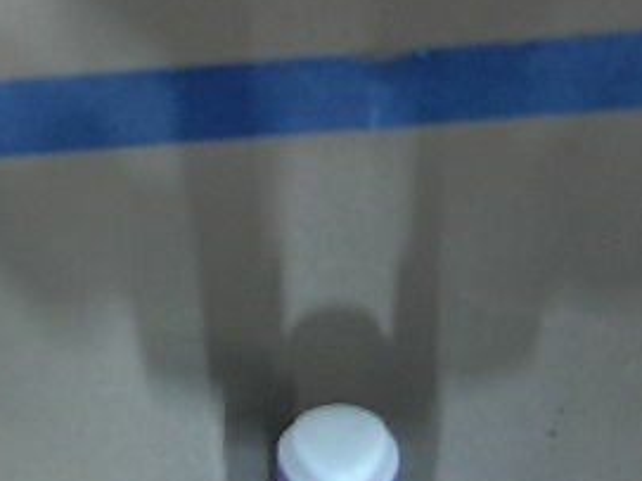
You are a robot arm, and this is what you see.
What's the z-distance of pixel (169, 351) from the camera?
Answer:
About 14.8 centimetres.
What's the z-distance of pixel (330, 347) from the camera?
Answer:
About 15.0 centimetres.
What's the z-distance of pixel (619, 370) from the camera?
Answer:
About 15.5 centimetres.
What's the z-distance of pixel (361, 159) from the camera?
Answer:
About 13.3 centimetres.
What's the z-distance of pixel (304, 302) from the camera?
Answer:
About 14.5 centimetres.
